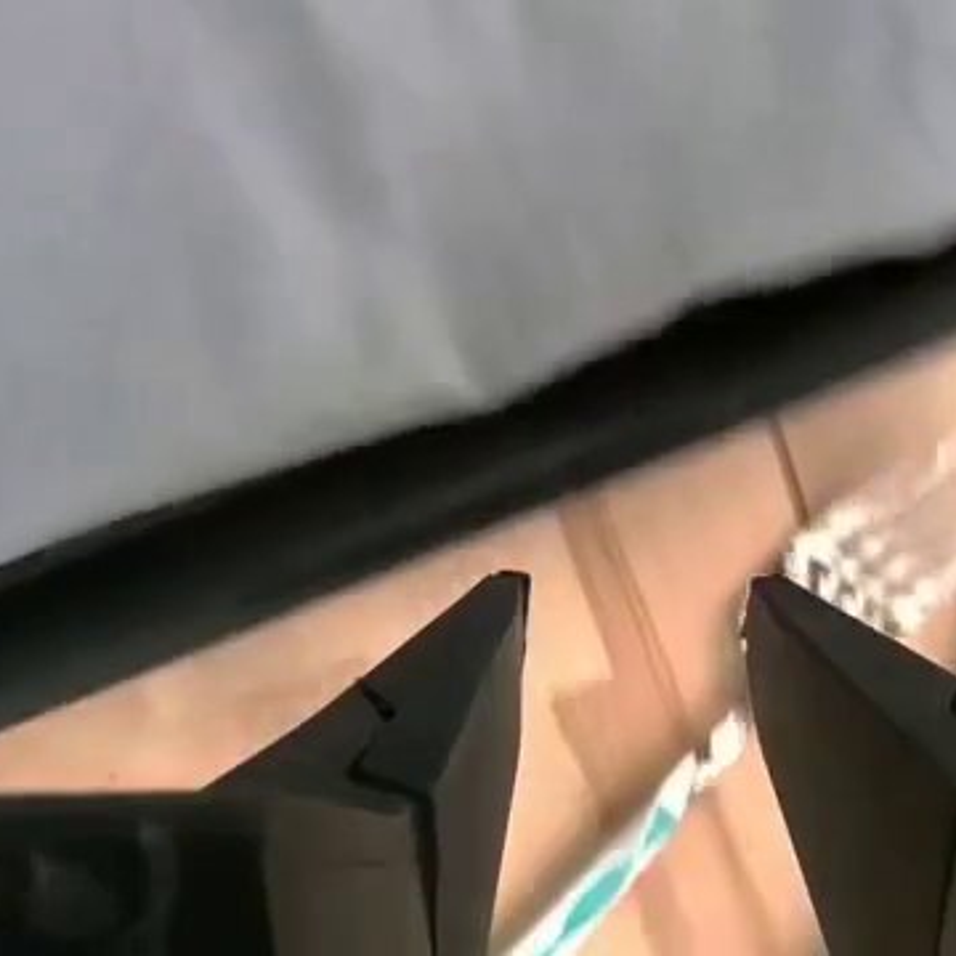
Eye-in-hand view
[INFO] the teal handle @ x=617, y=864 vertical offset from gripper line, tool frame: 9.1 cm down
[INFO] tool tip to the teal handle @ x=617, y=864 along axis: 5.3 cm
